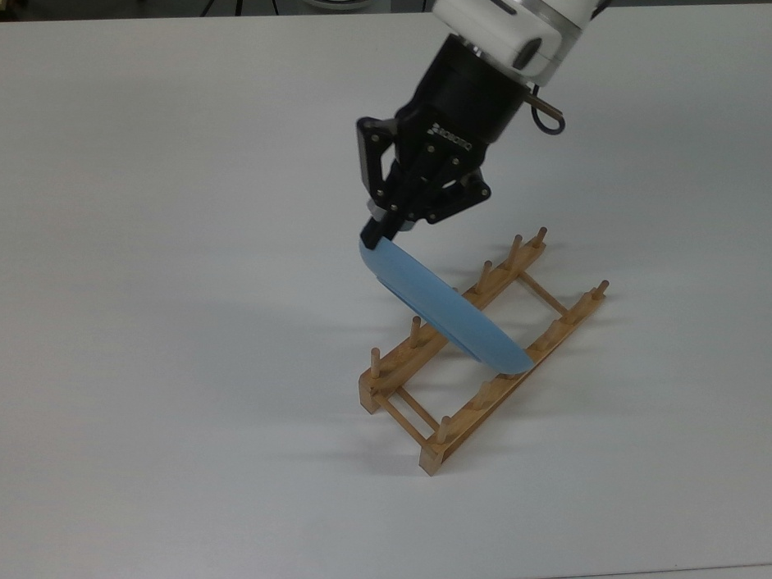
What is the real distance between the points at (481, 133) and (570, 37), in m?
0.089
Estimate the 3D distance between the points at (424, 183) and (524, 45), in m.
0.155
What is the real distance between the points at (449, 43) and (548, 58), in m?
0.073
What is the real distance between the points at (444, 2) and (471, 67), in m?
0.060
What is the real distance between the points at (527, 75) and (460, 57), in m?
0.054
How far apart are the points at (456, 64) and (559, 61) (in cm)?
7.5
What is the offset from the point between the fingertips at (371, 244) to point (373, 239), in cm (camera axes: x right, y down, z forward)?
0.3, -0.3, -1.5
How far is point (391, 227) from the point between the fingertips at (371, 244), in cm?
2.7
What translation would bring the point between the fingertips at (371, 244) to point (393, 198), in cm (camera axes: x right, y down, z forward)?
1.9, -3.4, -3.3
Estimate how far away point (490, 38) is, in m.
0.462
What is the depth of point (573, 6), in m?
0.497
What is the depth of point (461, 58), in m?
0.521
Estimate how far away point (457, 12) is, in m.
0.466
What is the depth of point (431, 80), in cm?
53.8
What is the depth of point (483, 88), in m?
0.520
